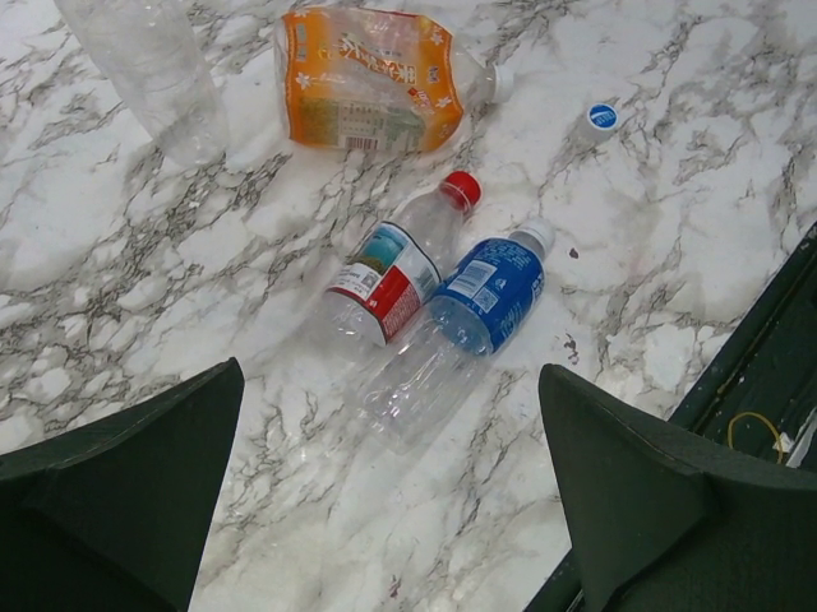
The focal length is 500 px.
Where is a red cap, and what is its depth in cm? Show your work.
Pixel: (461, 185)
Opposite edges: (448, 176), (476, 204)
Span in the image = sqrt((476 - 448)^2 + (204 - 176)^2) = 40 px
True span: about 3.2 cm
Depth = focal length * true span / span in the image = 500 * 3.2 / 40 = 40.0 cm
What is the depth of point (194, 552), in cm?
11.8
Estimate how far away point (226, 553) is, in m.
0.34
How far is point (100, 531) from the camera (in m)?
0.08
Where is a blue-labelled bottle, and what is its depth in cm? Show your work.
Pixel: (432, 366)
Opposite edges: (374, 428), (553, 233)
Span in the image = sqrt((553 - 374)^2 + (428 - 233)^2) = 265 px
True span: about 20.6 cm
Depth = focal length * true span / span in the image = 500 * 20.6 / 265 = 38.9 cm
